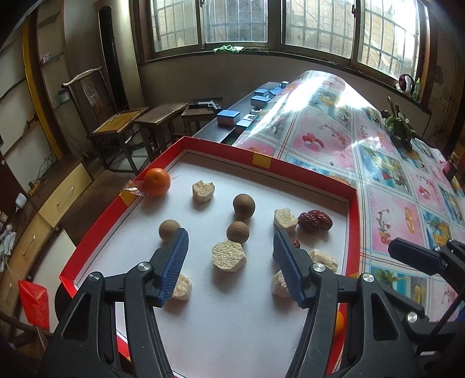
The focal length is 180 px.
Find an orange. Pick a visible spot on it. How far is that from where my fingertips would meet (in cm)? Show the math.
Where the fingertips would meet: at (230, 236), depth ≈ 13.1 cm
Orange: at (157, 181), depth ≈ 19.8 cm
Forward = object depth - fingertip depth = 19.8 - 13.1 = 6.7 cm
Right of the fingertips ≈ -8.5 cm
Down from the fingertips ≈ -4.4 cm
Total distance = √(forward² + right² + down²) = √(6.7² + (-8.5)² + (-4.4)²) = 11.7 cm
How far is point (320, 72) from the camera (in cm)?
45.8
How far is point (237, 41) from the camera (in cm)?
111.6
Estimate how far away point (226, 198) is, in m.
0.214
